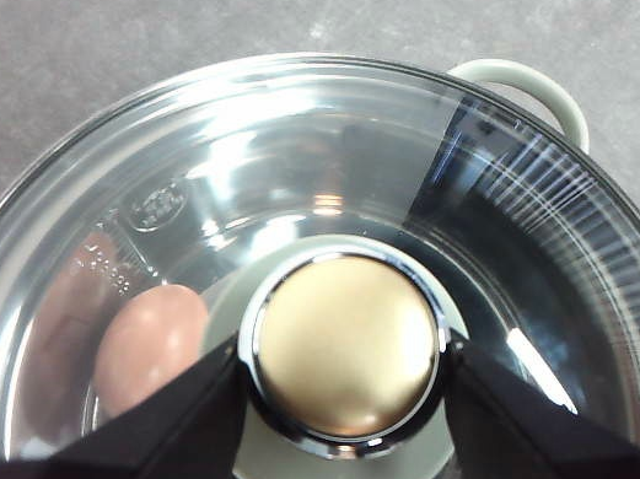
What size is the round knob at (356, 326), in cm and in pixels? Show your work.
Real span ≈ 3.6 cm
Opposite edges: (304, 424), (388, 266)
Apparent span = √((388 − 304)² + (424 − 266)²) = 179 px
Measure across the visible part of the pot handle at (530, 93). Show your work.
Real span ≈ 5.7 cm
Opposite edges: (472, 60), (586, 126)
Apparent span = √((586 − 472)² + (126 − 60)²) = 132 px
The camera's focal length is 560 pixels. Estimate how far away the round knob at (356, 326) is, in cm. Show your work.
Distance from the camera = focal length × real span ÷ apparent span = 560 × 3.6 ÷ 179 = 11.3 cm
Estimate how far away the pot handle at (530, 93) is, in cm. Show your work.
Distance from the camera = focal length × real span ÷ apparent span = 560 × 5.7 ÷ 132 = 24.2 cm
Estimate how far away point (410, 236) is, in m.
0.27
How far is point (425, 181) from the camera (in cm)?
24.3
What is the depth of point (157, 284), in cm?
23.6
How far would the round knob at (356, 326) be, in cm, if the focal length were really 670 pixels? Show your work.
Distance from the camera = focal length × real span ÷ apparent span = 670 × 3.6 ÷ 179 = 13.5 cm
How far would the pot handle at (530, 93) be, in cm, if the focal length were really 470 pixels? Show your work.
Distance from the camera = focal length × real span ÷ apparent span = 470 × 5.7 ÷ 132 = 20.3 cm
